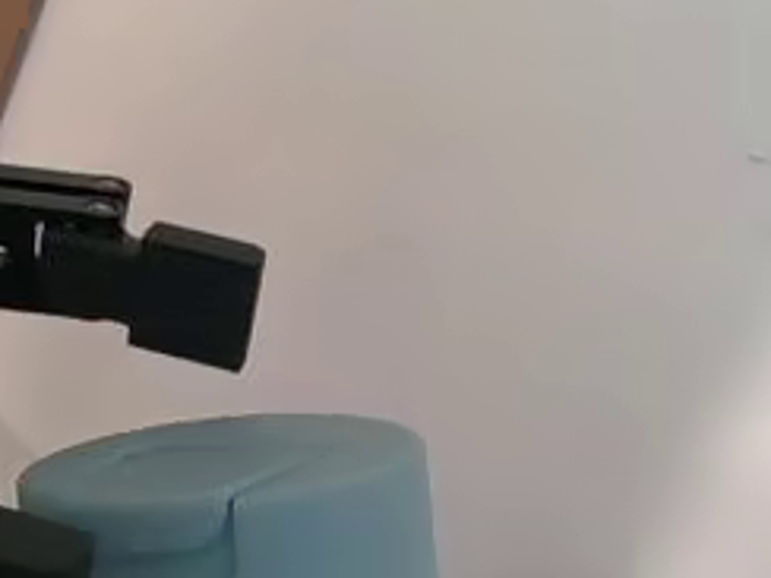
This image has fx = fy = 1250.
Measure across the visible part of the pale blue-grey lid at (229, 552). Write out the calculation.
Actual span ≈ 3.8 cm
Opposite edges: (92, 563), (432, 538)
Span in the image = √((432 - 92)² + (563 - 538)²) = 341 px
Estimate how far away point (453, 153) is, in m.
0.61
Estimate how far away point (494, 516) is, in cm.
56.2
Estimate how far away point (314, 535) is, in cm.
12.6
